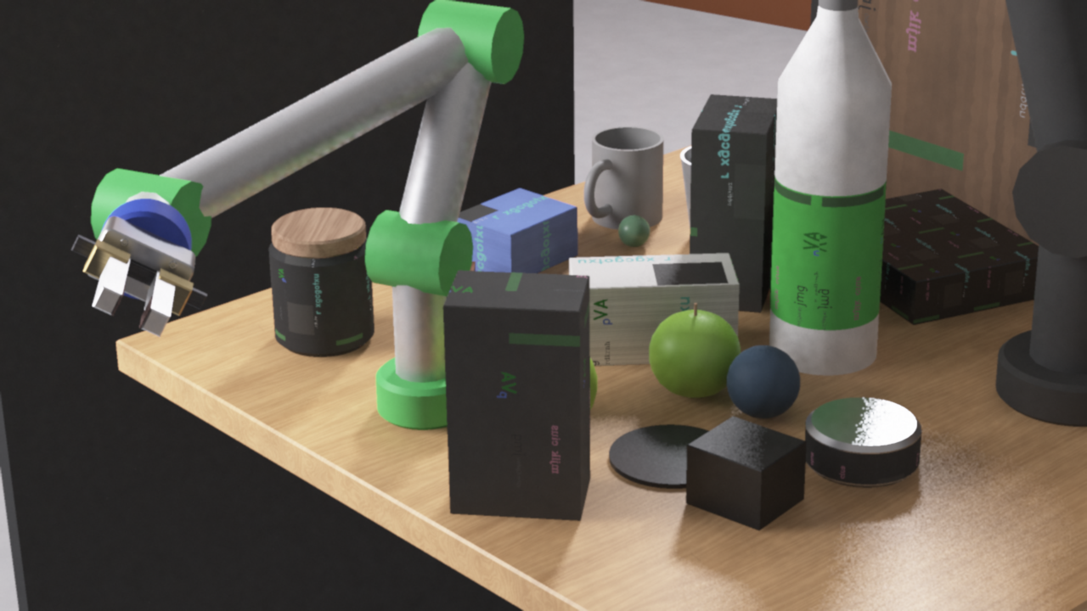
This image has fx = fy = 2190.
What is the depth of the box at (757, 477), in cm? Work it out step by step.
Physical size ≈ 9.0 cm
Opposite edges: (687, 453), (804, 493)
Apparent size = √((804 − 687)² + (493 − 453)²) = 124 px
Distance from the camera = focal length × physical size / apparent size = 2190 × 9.0 / 124 = 159.0 cm
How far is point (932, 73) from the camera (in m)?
2.238
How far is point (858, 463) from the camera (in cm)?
158.2
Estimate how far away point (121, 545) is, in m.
2.175
